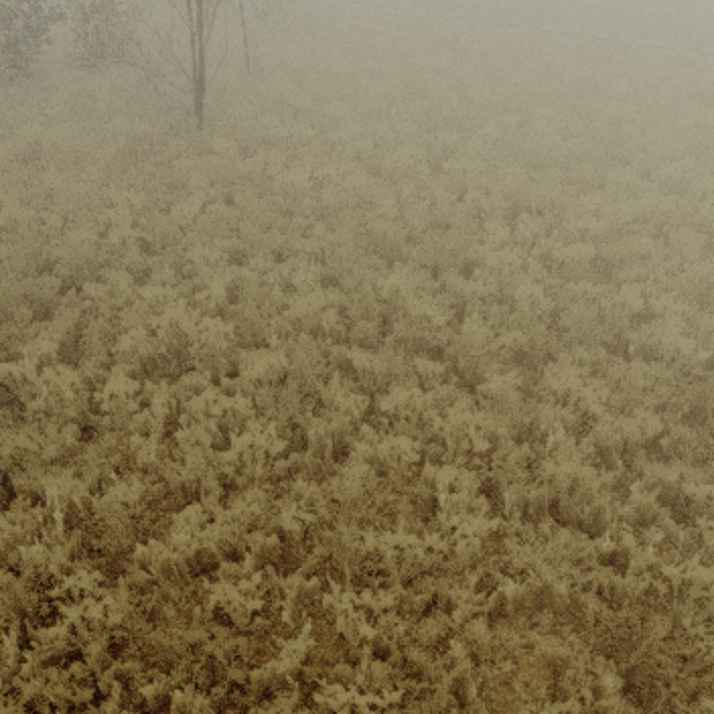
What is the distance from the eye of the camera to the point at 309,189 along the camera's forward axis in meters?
11.8

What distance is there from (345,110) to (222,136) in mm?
3773

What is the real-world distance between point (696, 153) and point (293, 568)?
13.2 m

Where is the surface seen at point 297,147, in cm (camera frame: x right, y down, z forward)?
(-129, -442, 1424)

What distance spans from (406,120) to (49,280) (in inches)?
413

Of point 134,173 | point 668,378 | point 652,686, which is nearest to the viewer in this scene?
point 652,686

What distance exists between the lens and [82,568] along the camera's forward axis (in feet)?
16.9

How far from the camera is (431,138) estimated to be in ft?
45.3

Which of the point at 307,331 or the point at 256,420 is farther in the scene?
the point at 307,331

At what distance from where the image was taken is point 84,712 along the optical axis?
4220 millimetres

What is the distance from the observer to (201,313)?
8690 mm

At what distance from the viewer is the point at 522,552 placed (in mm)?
5300

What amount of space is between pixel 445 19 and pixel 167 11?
11.3m

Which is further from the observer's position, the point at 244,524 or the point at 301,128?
the point at 301,128

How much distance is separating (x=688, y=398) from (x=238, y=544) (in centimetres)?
477

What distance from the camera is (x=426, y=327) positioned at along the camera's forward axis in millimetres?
8144

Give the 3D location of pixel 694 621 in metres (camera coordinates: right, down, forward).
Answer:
(2.65, 2.09, 4.96)

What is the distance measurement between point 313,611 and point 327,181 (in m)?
9.04

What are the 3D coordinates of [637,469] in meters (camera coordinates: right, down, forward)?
(2.75, 1.12, 6.31)

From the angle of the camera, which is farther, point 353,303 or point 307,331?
point 353,303

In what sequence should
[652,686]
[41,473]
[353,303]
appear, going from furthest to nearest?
[353,303] → [41,473] → [652,686]

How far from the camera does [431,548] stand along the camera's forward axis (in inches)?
220

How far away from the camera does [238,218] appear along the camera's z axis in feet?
36.5
